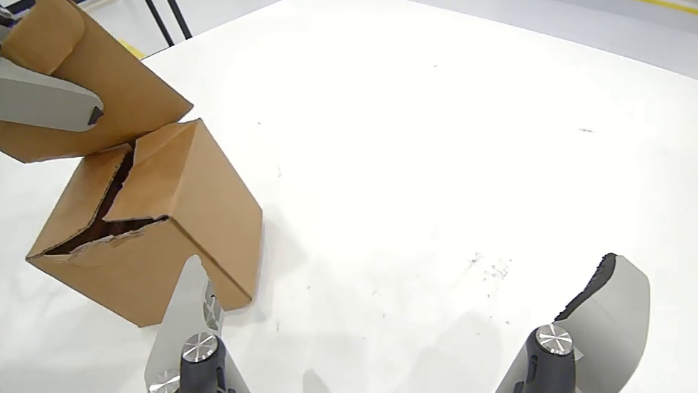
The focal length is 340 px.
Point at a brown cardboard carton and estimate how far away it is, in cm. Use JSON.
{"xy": [129, 217], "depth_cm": 15.6}
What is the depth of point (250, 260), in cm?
22.1
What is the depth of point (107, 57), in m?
0.15
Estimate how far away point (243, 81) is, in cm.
41.1
